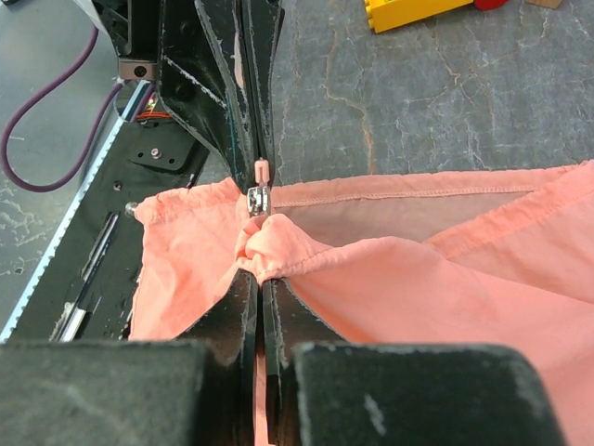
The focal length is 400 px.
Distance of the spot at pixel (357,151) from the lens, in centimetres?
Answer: That's 38.0 cm.
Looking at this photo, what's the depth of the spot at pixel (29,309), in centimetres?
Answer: 36.7 cm or so.
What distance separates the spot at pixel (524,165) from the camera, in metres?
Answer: Its depth is about 0.347 m.
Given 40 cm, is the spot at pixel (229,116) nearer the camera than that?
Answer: Yep
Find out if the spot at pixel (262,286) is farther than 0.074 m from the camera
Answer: Yep
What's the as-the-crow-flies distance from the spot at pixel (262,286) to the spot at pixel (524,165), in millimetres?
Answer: About 311 mm, straight-line.
